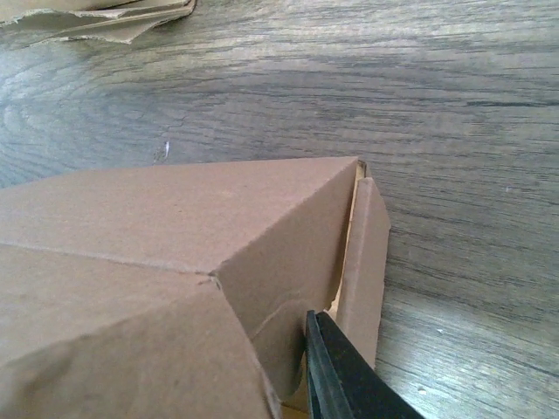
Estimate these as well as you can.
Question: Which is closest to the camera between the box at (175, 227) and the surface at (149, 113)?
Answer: The box at (175, 227).

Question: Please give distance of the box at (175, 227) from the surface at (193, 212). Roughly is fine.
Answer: Roughly 1 cm.

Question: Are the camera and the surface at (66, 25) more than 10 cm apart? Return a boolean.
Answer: True

